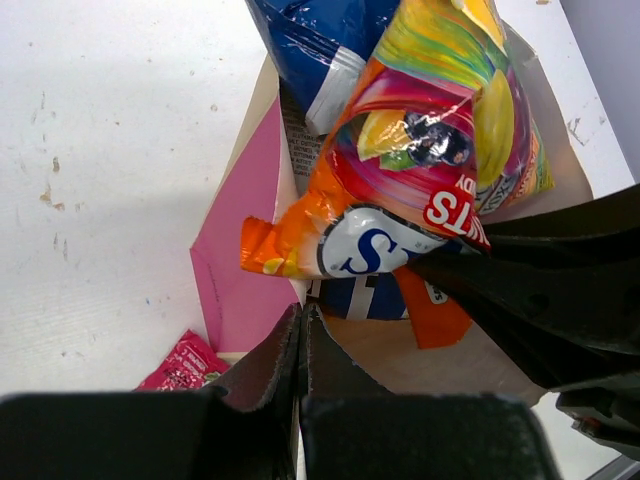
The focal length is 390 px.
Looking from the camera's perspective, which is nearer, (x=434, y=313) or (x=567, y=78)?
(x=434, y=313)

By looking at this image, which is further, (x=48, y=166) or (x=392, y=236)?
(x=48, y=166)

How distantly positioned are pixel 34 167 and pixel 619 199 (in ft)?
1.422

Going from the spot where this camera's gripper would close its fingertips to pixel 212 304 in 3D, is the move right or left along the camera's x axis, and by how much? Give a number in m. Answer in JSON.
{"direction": "left", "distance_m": 0.099}

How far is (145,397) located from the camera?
0.111 feet

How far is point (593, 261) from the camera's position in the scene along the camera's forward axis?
0.372 ft

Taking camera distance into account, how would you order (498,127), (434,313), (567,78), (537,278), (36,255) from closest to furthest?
(537,278), (498,127), (434,313), (36,255), (567,78)

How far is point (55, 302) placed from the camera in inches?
13.28

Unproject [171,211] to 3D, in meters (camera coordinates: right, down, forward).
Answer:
(-0.154, -0.031, 0.386)

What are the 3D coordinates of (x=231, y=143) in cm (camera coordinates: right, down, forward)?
(-10.3, -10.8, 42.1)

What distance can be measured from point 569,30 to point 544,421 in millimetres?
630

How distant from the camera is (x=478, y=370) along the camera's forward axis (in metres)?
0.212

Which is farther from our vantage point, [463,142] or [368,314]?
[368,314]

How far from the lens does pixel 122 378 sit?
0.341 metres

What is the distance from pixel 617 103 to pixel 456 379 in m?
0.709

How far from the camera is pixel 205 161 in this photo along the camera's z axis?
40.8cm

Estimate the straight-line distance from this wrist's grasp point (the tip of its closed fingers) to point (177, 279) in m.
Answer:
0.263

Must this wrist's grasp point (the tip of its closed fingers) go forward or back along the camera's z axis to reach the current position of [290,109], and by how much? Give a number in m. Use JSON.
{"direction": "forward", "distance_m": 0.022}

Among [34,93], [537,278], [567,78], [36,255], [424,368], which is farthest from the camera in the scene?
[567,78]

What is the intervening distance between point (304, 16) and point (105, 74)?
13.43 inches

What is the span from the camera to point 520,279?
0.124 metres

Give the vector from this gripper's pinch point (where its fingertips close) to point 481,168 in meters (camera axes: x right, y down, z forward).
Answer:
(0.069, -0.054, 0.003)

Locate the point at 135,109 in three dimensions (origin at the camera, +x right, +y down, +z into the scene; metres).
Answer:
(-0.196, -0.137, 0.396)

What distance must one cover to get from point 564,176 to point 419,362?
122 mm

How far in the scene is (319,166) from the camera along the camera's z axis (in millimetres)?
135

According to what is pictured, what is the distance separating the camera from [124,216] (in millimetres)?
371

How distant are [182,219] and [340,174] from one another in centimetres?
29.7
